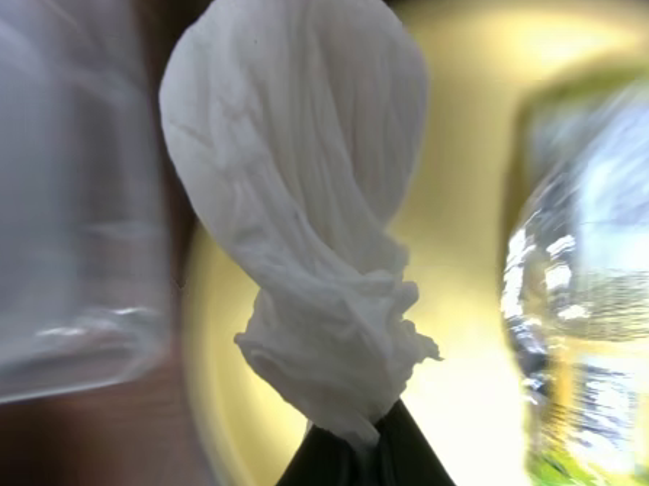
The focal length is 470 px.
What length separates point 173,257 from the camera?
14.9cm

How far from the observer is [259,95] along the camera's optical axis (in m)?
0.080

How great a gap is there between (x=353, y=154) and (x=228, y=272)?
75mm

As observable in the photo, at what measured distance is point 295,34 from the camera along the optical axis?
79 millimetres

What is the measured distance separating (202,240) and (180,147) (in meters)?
0.065

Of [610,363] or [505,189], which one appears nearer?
[610,363]

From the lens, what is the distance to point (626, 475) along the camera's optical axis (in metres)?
0.132

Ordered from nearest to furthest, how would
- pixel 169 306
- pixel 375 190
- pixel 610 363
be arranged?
1. pixel 375 190
2. pixel 610 363
3. pixel 169 306

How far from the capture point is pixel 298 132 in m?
0.081

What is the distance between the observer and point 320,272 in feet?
0.272

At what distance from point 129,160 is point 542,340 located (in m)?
0.137

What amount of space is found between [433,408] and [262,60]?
0.119 metres

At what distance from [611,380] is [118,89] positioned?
17.1 centimetres

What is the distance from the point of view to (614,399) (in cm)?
12.9

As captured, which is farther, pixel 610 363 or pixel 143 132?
pixel 143 132

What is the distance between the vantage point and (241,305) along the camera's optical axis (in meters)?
0.146

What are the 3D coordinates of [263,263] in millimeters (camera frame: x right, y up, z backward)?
(-11, -4, -85)

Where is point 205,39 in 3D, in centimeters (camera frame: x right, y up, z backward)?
(-2.0, 3.4, -8.2)

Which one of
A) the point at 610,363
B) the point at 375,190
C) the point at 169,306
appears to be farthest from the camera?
the point at 169,306

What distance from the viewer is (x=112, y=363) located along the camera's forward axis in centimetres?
15.5

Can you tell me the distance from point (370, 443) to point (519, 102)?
0.388 ft

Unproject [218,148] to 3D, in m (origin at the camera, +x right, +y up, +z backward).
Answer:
(-0.018, 0.016, -0.084)

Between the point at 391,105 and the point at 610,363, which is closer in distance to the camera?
the point at 391,105
